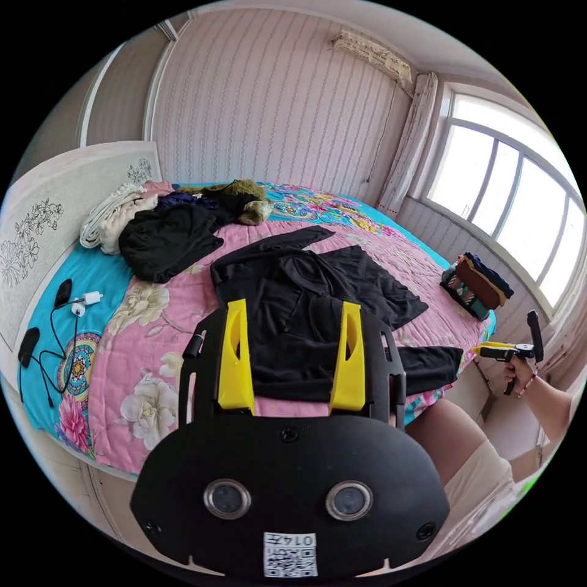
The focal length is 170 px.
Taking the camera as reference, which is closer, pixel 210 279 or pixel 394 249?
pixel 210 279

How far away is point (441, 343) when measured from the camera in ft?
1.387

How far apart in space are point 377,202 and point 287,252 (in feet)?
8.097

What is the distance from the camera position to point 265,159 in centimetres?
147.7

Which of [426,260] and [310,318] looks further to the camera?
[426,260]

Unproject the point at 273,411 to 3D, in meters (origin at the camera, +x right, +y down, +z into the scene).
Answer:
(-0.035, 0.182, 0.243)

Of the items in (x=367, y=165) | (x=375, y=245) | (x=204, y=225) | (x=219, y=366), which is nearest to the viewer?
(x=219, y=366)

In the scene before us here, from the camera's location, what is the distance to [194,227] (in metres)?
0.520

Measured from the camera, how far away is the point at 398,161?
1608 millimetres

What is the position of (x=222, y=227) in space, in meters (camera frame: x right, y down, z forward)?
(-0.316, -0.310, 0.667)

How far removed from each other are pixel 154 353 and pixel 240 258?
1.100 feet

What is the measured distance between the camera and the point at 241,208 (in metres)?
0.710

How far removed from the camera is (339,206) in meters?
1.283

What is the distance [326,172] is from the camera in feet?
5.719

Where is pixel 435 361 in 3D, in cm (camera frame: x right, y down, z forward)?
(39.0, 17.5, 36.5)

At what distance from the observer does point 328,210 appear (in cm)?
120.3

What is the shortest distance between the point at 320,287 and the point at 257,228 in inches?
17.25

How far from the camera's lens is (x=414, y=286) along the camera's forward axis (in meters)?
0.631

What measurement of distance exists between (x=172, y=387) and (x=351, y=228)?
110.9 centimetres

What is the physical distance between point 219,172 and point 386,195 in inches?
84.29

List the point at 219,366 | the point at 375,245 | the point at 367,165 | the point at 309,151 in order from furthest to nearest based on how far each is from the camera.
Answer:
the point at 367,165
the point at 309,151
the point at 375,245
the point at 219,366

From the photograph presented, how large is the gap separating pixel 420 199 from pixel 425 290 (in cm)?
204.8
